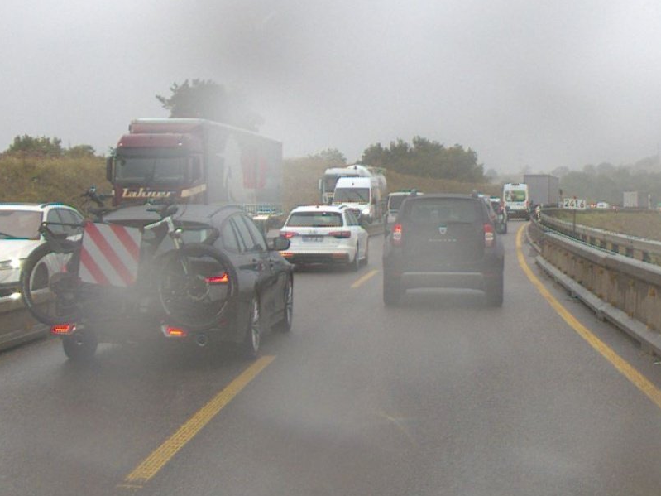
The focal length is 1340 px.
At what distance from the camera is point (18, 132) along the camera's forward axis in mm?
10985

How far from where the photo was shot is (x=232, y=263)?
36.7 feet

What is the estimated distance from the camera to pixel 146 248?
1113cm

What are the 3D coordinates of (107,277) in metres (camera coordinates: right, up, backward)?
(-1.82, -0.23, -11.11)

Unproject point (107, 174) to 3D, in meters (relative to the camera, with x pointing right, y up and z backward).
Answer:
(-13.09, 4.19, -80.07)

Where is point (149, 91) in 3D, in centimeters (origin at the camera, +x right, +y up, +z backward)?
(-149, 123, -1110)

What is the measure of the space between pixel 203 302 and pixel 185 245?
47cm

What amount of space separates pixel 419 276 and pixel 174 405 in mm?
8324

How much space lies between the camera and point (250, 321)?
11183 millimetres

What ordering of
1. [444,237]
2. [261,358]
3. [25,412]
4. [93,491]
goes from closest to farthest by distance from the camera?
[93,491] < [25,412] < [261,358] < [444,237]

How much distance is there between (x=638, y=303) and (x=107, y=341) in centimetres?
658

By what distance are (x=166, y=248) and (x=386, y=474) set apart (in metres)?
4.19

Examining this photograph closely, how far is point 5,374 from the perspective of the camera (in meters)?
11.0

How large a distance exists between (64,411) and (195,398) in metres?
1.04

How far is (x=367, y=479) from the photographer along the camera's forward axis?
7406 millimetres

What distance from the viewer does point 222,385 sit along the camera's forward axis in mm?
11338

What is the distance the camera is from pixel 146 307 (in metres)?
11.1

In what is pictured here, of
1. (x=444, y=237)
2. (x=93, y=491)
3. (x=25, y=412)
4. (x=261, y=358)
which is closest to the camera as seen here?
(x=93, y=491)

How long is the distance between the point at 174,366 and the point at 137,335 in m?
0.38

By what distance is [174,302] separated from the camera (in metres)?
11.1

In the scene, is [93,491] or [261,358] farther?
[261,358]
